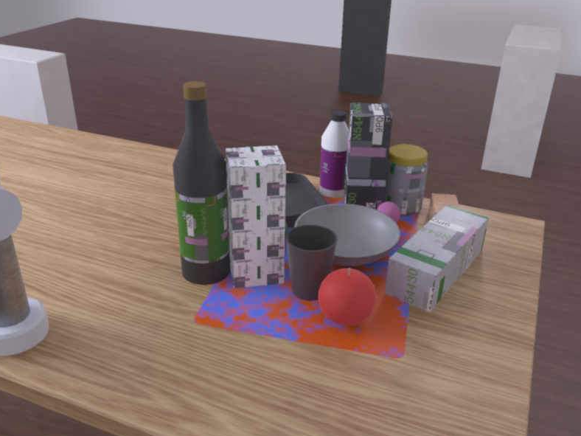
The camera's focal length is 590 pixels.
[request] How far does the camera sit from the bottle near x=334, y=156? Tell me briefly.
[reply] That's 112.2 cm.
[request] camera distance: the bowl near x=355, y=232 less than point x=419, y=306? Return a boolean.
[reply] False
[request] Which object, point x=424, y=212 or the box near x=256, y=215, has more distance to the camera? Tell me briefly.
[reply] My answer is point x=424, y=212.
